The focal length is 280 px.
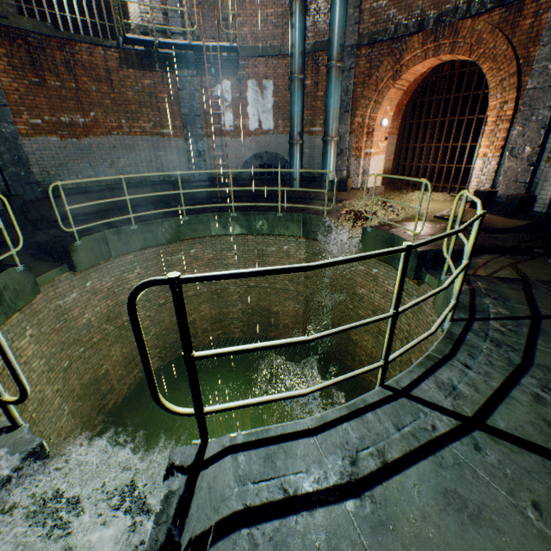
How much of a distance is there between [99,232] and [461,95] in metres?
12.3

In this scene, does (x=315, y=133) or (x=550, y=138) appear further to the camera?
(x=315, y=133)

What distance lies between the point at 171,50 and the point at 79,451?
12.0 meters

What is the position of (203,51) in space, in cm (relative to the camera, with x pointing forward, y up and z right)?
(927, 754, -242)

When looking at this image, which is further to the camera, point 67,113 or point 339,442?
point 67,113

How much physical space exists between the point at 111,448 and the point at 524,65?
14.5 m

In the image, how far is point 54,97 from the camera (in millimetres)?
8023

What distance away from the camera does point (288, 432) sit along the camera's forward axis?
1.92 m

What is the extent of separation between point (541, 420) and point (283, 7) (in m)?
12.2

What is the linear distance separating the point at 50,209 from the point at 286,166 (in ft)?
26.0

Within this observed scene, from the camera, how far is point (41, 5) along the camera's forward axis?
1347 centimetres

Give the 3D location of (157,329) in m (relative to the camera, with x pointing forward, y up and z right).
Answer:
(9.03, -1.76, -3.85)

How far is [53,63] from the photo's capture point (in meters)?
7.82

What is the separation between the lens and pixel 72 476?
6.34m

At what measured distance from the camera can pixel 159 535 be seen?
148cm

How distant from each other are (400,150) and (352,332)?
8622 millimetres

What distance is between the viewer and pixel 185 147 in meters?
10.5

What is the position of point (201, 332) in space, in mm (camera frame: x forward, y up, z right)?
(10180, -2115, -2752)

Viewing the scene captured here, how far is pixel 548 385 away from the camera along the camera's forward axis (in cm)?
226

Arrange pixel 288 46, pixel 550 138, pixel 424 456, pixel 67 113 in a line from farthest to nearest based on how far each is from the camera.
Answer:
pixel 288 46 → pixel 67 113 → pixel 550 138 → pixel 424 456

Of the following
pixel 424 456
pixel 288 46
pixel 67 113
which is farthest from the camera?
pixel 288 46

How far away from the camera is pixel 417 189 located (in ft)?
37.8

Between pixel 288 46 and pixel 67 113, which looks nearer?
pixel 67 113
